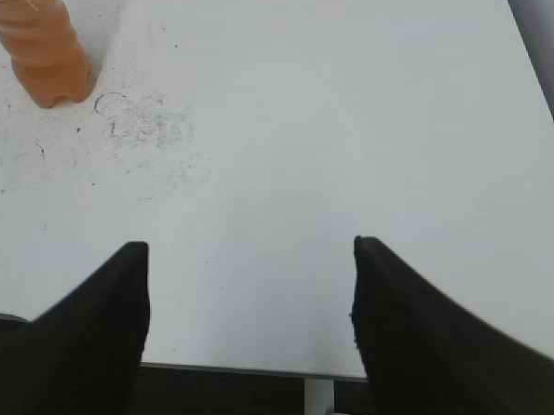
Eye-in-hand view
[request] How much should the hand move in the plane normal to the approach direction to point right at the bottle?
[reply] 0.149 metres to the left; 0.048 metres up
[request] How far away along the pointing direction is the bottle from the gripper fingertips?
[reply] roughly 0.238 metres
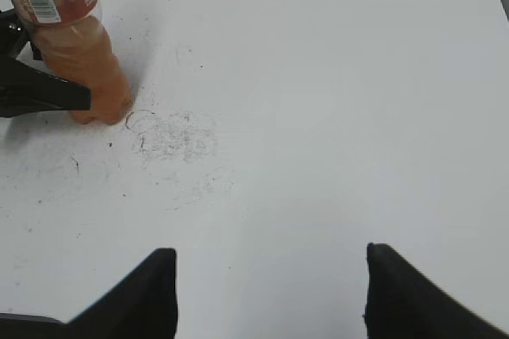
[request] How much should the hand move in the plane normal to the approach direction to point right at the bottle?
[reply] 0.146 metres to the left; 0.047 metres up
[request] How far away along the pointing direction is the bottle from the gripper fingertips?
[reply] roughly 0.240 metres
